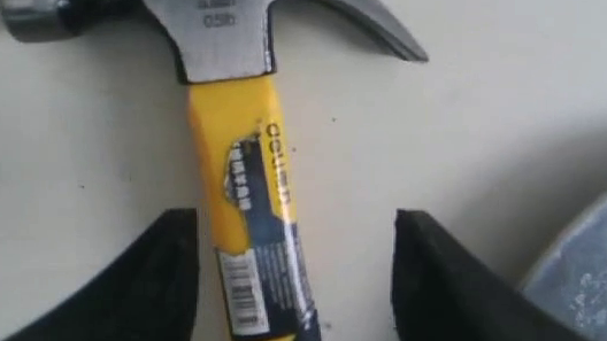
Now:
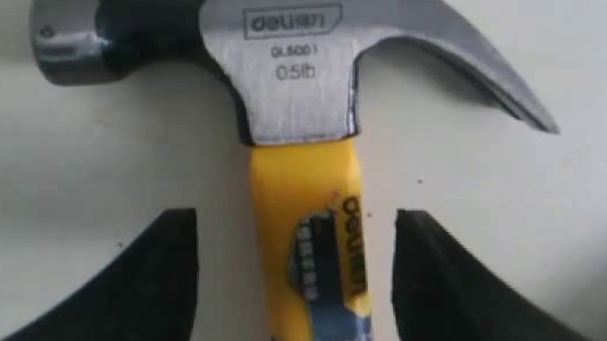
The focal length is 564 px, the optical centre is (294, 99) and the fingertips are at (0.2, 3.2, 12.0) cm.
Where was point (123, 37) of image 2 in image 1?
out of view
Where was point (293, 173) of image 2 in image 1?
[223, 105]
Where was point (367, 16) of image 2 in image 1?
out of view
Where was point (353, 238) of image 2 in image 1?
[276, 157]
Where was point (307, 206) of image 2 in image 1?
[236, 131]
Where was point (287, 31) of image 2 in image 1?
out of view
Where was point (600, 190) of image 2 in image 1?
[477, 115]
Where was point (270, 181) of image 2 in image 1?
[204, 113]
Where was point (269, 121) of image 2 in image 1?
[200, 62]
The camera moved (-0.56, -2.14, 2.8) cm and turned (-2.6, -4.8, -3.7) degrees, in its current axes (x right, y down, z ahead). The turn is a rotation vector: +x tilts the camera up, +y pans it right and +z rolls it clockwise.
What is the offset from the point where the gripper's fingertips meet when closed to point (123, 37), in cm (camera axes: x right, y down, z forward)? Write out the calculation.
In image 1: out of view, so can't triangulate
Depth by eye ≈ 11.2 cm
Right of the camera = (x − centre x) × depth ÷ focal length = (123 − 294) × 11.2 ÷ 564 = -3.4 cm
Down from the camera = (y − centre y) × depth ÷ focal length = (37 − 99) × 11.2 ÷ 564 = -1.2 cm
Offset = (right, down, depth) − fingertips = (-3.4, -1.2, 11.2) − (0.2, 3.2, 12.0) = (-3.6, -4.4, -0.8) cm
Would the fingertips close on that exact spot? no
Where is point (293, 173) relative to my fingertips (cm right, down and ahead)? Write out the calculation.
In image 1: (223, 105)
Lens distortion: small
With the camera's turn undone = (223, 105) rotated by (2.6, 4.8, 3.7) degrees = (271, 76)
Parallax in y = 76 − 173 = -97 px
Pixels from centre = 76 − 99 = -23 px
Depth = (focal length × move down − pixels from centre × move ahead) ÷ parallax = (564 × (-2.14) − (-23) × 2.8) ÷ (-97) = (-1206.96 − (-64.4)) ÷ (-97) = -1142.56 ÷ (-97) = 11.8 cm
Right of the camera = (x − centre x) × depth ÷ focal length = (293 − 294) × 11.8 ÷ 564 = 0.0 cm
Down from the camera = (y − centre y) × depth ÷ focal length = (173 − 99) × 11.8 ÷ 564 = 1.5 cm
Offset = (right, down, depth) − fingertips = (0.0, 1.5, 11.8) − (0.2, 3.2, 12.0) = (-0.2, -1.7, -0.2) cm
Would the fingertips close on that exact spot? maybe
